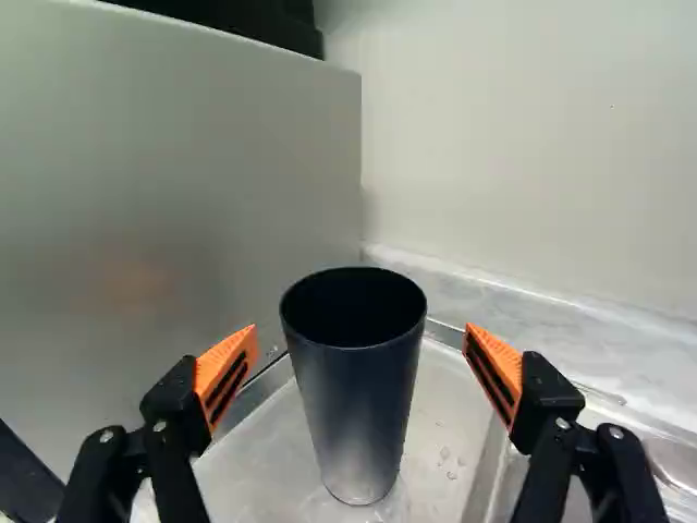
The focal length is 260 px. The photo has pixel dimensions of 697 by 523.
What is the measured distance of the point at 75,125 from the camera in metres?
0.12

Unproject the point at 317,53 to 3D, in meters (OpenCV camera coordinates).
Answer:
(-0.043, -0.232, 0.275)

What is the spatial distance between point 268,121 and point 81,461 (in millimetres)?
227

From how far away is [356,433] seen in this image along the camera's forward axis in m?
0.15

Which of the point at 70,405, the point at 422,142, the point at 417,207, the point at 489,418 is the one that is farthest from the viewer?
the point at 417,207

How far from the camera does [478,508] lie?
0.624 feet

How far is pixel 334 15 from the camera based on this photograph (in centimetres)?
34.8

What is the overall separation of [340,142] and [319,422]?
0.27 m

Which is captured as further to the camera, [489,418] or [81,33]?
[489,418]

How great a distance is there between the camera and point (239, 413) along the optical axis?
0.26m

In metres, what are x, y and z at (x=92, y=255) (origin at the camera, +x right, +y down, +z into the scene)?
(-0.150, -0.009, 0.144)

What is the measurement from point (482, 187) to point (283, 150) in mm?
243

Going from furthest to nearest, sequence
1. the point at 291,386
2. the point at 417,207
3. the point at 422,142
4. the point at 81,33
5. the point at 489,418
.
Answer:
the point at 417,207 → the point at 422,142 → the point at 291,386 → the point at 489,418 → the point at 81,33

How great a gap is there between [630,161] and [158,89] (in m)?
0.39

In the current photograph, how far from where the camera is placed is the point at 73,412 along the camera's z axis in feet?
0.51

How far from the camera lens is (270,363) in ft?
0.96

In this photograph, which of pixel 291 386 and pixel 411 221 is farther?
pixel 411 221

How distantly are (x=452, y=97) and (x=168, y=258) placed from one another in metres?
0.34

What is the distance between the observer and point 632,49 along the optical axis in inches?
8.51

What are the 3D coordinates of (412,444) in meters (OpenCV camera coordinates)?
(0.051, 0.162, 0.245)

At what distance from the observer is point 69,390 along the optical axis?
0.495 feet

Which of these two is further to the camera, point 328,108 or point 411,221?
point 411,221

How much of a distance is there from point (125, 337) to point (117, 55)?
0.535 ft
